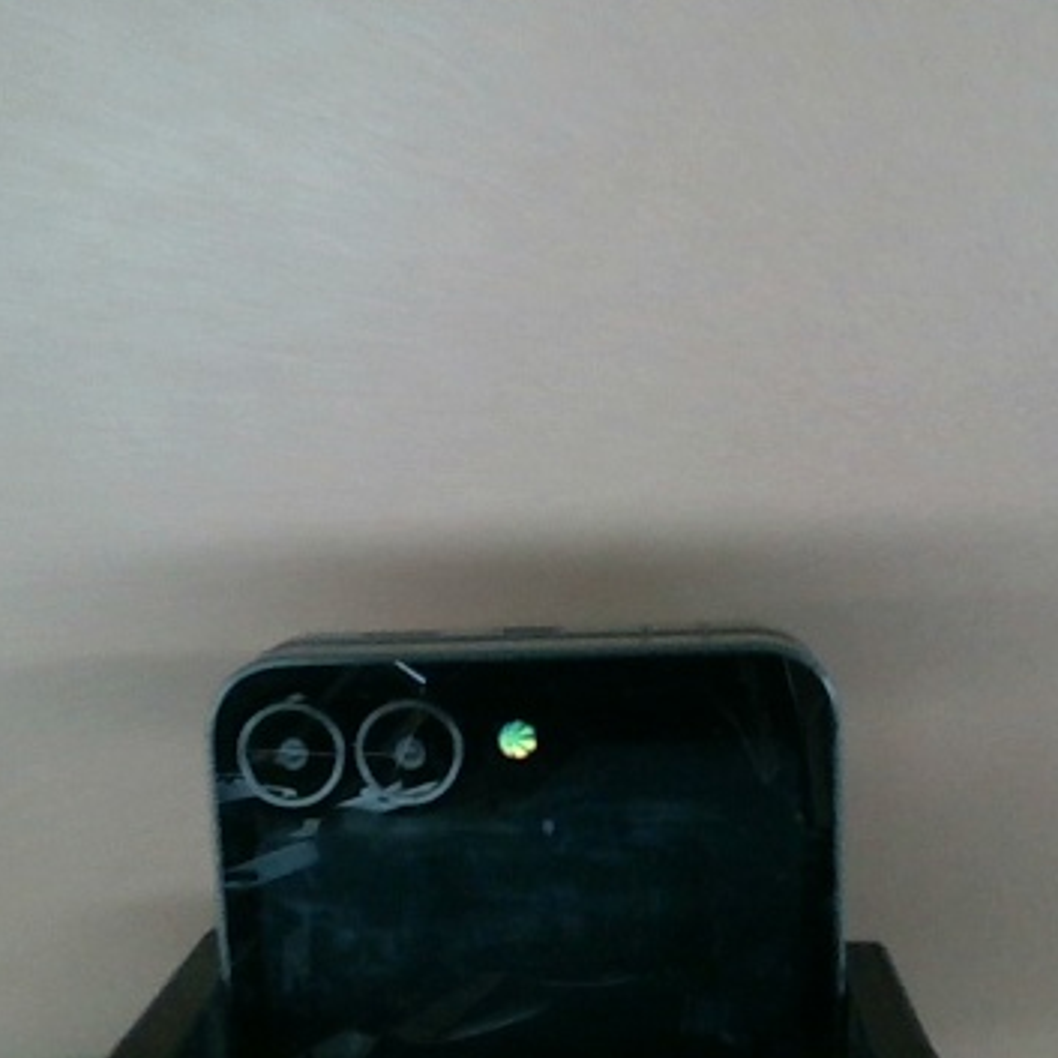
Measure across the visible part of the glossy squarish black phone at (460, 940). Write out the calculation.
Real span ≈ 7.0 cm
Edges: (225, 943), (839, 937)
Span in pixels = √((839 − 225)² + (943 − 937)²) = 614 px
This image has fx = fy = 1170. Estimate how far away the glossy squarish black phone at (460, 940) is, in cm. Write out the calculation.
Depth = focal length × real span ÷ span in pixels = 1170 × 7.0 ÷ 614 = 13.3 cm
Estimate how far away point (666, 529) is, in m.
0.205
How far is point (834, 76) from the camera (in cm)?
20.0
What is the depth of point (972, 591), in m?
0.215
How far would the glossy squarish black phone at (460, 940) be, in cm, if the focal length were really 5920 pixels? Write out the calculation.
Depth = focal length × real span ÷ span in pixels = 5920 × 7.0 ÷ 614 = 67.5 cm
